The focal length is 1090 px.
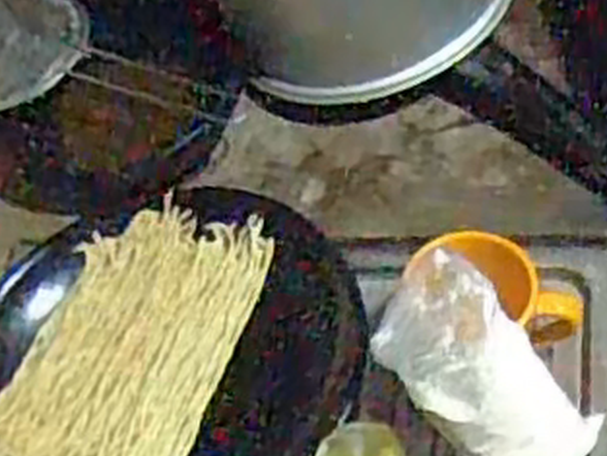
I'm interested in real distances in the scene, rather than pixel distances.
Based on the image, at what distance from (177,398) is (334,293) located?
0.396 feet

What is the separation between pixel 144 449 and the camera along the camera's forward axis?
70.6 cm

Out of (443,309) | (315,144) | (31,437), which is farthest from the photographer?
(315,144)

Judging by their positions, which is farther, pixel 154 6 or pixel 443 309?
pixel 154 6

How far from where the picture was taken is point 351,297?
0.749 m

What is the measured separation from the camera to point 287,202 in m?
0.786

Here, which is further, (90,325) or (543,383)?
(90,325)

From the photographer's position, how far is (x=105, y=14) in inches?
33.05

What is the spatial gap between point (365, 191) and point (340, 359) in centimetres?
12.7

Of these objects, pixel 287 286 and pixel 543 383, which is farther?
pixel 287 286

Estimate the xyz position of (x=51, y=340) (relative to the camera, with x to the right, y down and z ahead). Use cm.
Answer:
(-15.8, 7.4, 76.2)

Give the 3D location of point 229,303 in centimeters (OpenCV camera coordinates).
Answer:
(-4.6, 5.0, 75.2)

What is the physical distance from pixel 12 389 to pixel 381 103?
310 mm

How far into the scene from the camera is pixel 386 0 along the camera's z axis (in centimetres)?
80.7

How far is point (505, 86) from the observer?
0.789m

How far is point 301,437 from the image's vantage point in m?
0.701

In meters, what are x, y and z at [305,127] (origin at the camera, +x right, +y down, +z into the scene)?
(0.003, -0.073, 0.817)

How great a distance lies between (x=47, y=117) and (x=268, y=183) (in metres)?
0.157

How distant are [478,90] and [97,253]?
0.286 m

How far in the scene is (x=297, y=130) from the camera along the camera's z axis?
81.8 centimetres

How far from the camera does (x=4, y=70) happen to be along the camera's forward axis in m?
0.842

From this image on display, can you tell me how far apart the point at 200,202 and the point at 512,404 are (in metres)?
0.282

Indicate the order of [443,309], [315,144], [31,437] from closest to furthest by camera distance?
[443,309]
[31,437]
[315,144]
